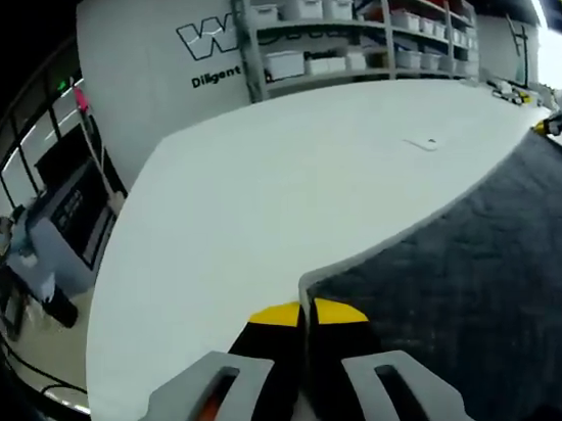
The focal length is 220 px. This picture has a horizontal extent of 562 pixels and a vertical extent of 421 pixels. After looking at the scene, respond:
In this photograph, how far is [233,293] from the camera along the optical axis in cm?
14.3

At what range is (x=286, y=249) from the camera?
0.542 ft

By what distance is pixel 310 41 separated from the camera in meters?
1.934

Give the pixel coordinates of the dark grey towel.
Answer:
[483, 268]

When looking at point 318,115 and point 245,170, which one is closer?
point 245,170

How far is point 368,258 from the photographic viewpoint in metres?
0.139

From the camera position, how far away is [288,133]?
369mm

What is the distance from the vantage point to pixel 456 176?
0.598 ft

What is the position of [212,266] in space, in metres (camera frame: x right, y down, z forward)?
(-0.057, 0.045, 0.167)

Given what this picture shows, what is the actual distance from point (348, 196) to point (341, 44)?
2836 millimetres

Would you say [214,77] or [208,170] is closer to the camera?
[208,170]

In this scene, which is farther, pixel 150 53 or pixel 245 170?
pixel 150 53

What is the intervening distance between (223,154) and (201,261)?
0.229 meters

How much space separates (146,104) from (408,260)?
2.410 meters

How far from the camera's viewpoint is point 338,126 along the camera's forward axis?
35.2 centimetres

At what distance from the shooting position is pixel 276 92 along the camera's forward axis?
6.926 feet

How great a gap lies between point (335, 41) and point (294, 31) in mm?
558

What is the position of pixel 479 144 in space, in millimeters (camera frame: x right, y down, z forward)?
(316, -106, 225)

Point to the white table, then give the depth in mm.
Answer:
(279,196), 222 mm
